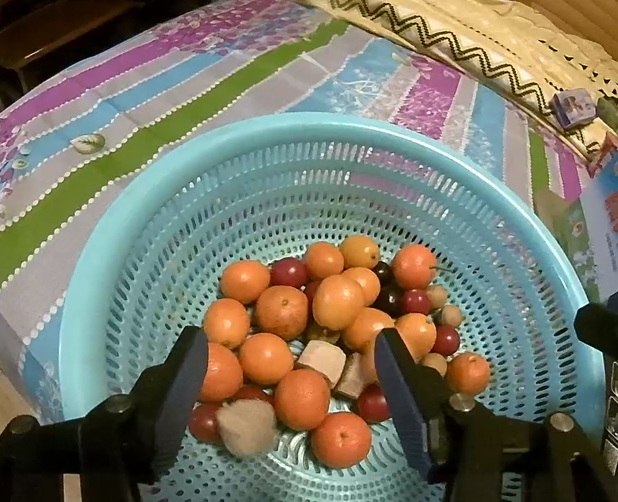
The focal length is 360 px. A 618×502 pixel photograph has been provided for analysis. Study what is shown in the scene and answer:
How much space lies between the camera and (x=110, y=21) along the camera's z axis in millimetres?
706

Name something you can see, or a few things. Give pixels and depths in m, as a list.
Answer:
- striped bedspread [205, 91]: 0.415 m

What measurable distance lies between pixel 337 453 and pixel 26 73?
97.3 centimetres

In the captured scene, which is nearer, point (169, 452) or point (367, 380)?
point (169, 452)

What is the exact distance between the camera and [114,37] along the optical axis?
0.752 meters

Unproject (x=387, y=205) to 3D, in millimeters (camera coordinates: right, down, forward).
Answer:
(70, -41, 313)

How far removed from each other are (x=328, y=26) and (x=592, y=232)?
591 mm

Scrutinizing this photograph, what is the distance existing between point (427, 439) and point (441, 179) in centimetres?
25.8

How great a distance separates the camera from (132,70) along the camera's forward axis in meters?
0.427

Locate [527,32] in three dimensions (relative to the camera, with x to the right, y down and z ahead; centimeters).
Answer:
(73.7, -72.0, 85.4)

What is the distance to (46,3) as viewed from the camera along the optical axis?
70.9 cm

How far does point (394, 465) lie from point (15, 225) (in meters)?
0.384

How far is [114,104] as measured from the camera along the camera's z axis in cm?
37.1

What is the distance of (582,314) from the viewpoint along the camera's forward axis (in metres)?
0.130

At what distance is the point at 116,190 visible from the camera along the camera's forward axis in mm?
301

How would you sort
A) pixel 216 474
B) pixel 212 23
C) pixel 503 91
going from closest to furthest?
pixel 216 474, pixel 212 23, pixel 503 91

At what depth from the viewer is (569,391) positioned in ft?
0.638
